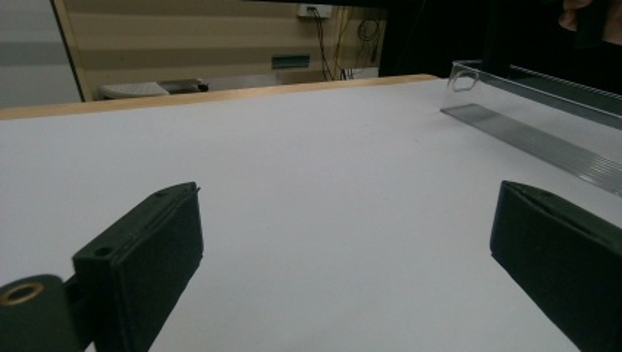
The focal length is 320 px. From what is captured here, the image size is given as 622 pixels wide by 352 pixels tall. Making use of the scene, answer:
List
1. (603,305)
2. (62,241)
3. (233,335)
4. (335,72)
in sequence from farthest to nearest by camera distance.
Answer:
(335,72) > (62,241) > (233,335) > (603,305)

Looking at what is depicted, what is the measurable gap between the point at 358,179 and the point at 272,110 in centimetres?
17.9

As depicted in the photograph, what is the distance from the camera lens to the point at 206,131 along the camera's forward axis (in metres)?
0.35

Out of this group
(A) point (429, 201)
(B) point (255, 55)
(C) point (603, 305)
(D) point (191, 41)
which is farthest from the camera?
(B) point (255, 55)

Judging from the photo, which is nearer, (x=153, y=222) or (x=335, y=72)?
(x=153, y=222)

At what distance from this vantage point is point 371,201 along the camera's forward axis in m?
0.27

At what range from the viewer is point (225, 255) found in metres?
0.21

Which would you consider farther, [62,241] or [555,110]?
[555,110]

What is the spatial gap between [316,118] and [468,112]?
220mm

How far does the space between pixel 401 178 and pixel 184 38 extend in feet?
4.30

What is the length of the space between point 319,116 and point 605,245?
0.37m

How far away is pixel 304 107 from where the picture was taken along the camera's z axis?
444 mm

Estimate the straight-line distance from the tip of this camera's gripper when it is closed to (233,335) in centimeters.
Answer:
10.3

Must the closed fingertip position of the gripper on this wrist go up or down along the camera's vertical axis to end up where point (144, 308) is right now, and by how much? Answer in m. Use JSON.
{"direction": "down", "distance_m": 0.021}

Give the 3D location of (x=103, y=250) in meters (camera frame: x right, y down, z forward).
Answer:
(-0.039, 0.014, 0.060)

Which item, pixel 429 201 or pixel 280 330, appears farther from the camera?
pixel 429 201

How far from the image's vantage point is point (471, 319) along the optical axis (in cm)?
18.4

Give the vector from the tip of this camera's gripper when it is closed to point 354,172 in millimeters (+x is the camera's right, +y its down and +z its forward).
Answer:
(32, -10, 199)

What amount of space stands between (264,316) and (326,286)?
0.136ft

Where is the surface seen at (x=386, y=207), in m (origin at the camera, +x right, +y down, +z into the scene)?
(0.064, 0.027, 0.268)

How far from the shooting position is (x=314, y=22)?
5.107ft

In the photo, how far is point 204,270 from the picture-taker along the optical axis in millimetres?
195

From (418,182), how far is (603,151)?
0.21 m

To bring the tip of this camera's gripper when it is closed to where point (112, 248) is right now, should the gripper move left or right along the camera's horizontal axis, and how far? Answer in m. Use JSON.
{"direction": "left", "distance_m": 0.048}

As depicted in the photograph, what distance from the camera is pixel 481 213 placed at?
27.5 cm

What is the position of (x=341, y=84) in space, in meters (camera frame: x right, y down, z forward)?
(0.059, -0.177, 0.615)

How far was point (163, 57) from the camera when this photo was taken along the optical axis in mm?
1317
